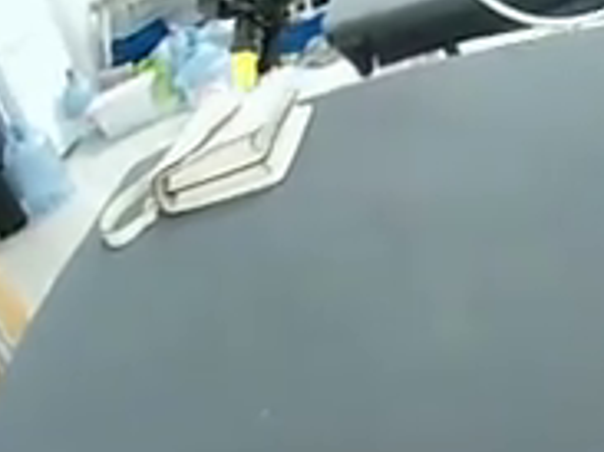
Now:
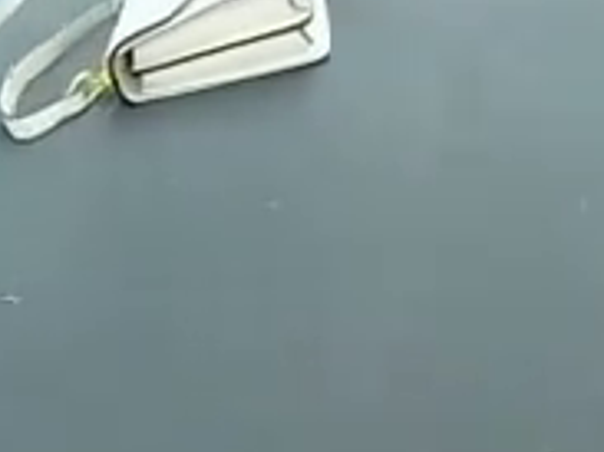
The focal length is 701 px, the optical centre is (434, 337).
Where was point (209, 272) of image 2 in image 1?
out of view
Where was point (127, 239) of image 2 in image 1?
[218, 450]
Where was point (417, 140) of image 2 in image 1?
[452, 334]
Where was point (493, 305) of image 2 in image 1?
out of view
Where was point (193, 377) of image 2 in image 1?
out of view
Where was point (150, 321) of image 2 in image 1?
out of view
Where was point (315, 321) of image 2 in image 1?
out of view
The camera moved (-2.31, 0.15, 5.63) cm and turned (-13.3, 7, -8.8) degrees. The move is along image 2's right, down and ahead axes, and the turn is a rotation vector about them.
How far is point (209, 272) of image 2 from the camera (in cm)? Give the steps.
Same point in image 1: out of view, so can't triangulate
Depth ~ 30.5 cm
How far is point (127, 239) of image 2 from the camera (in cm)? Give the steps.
Same point in image 1: (218, 450)
Lens distortion: too large to triangulate
Depth ~ 32.4 cm
